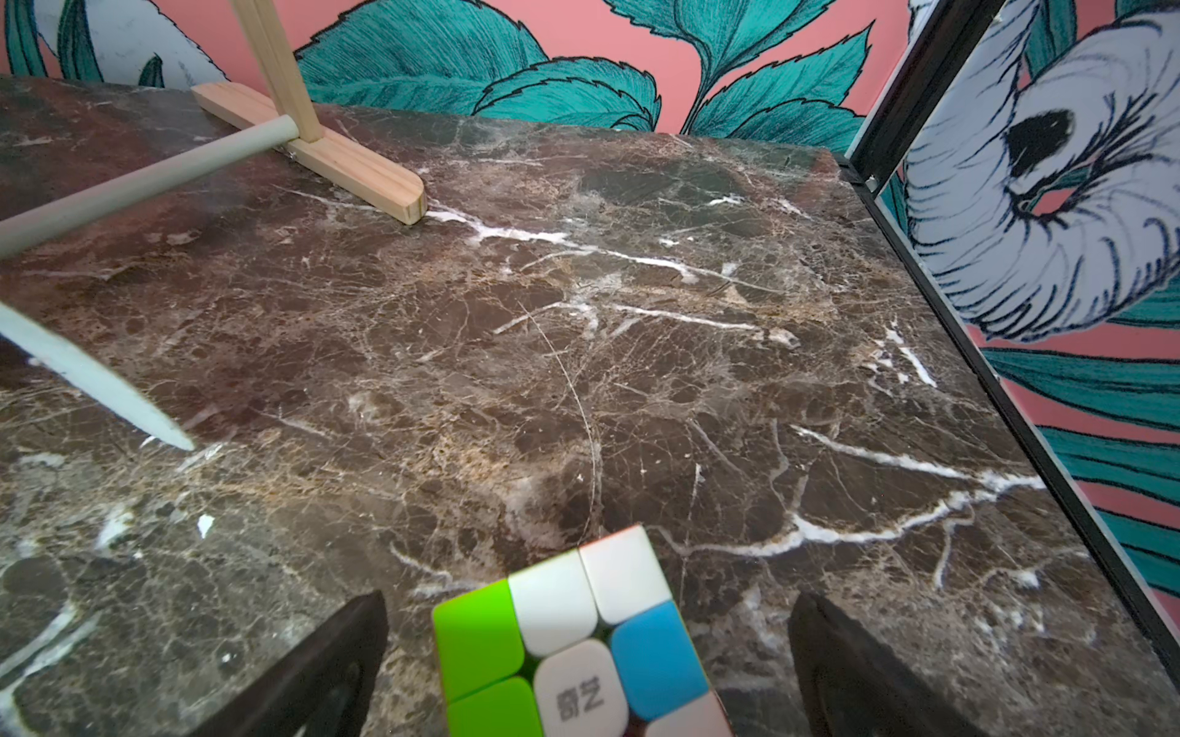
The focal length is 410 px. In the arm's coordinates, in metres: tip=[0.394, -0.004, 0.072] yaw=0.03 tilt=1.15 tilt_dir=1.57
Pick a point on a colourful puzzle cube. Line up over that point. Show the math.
Colourful puzzle cube: pixel (576, 643)
Going straight down, the gripper lands at: (586, 616)
Gap right in the picture ≈ -0.002 m
Gap up in the picture ≈ -0.004 m
Picture right, in the arm's axes = (cos(yaw), sin(yaw)) = (cos(0.03), sin(0.03)) = (1.000, 0.030)
Picture up, in the arm's axes = (-sin(yaw), cos(yaw)) = (-0.030, 1.000)
Move = gap right × picture right + gap up × picture up = -0.002 × (1.000, 0.030) + (-0.004) × (-0.030, 1.000) = (-0.002, -0.004) m
Goal = tip + move = (0.394, -0.004) + (-0.002, -0.004) = (0.392, -0.008) m
Length of the move = √((-0.002)² + (-0.004)²) = 0.004 m
Lined up before moving (within 0.02 m)? 0.004 < 0.02, so yes
